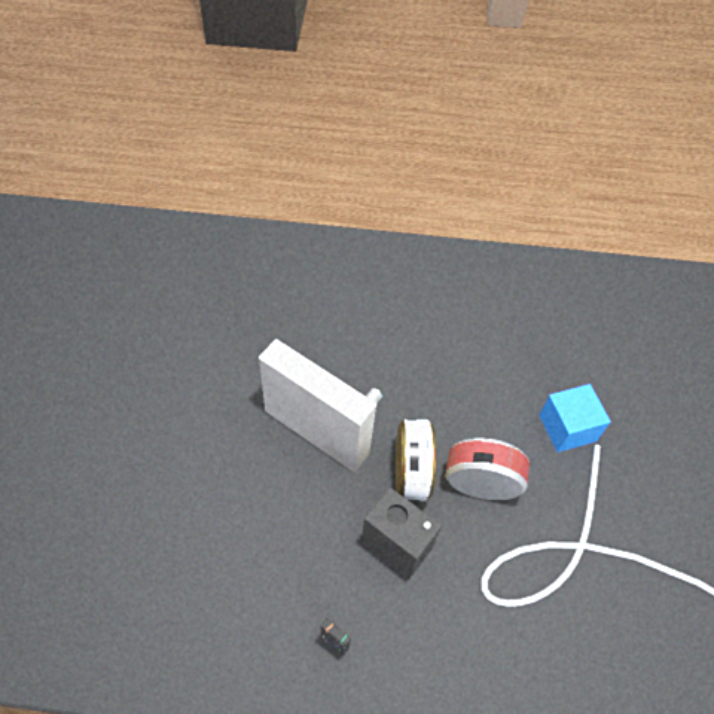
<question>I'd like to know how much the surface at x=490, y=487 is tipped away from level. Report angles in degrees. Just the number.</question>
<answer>90</answer>
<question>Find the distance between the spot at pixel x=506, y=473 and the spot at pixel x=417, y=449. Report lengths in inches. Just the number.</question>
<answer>4</answer>
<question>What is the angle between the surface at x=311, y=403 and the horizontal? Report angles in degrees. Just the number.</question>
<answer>90</answer>
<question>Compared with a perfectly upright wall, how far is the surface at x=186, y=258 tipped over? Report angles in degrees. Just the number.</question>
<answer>90</answer>
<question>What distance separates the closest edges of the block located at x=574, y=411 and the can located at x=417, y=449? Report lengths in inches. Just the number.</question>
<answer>6</answer>
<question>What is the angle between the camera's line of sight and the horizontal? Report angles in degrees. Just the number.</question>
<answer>59</answer>
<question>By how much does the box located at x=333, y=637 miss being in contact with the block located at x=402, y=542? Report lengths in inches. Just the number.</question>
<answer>4</answer>
